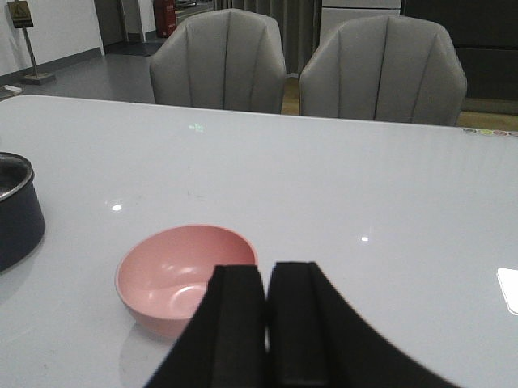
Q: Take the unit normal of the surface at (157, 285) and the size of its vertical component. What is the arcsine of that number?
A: ~62°.
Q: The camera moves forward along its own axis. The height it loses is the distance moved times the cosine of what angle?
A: ~59°.
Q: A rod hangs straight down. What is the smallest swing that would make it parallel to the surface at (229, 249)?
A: ~25°.
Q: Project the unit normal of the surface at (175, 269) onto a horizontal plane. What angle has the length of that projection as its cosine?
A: ~41°.
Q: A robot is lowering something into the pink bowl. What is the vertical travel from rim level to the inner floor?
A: ~48 mm.
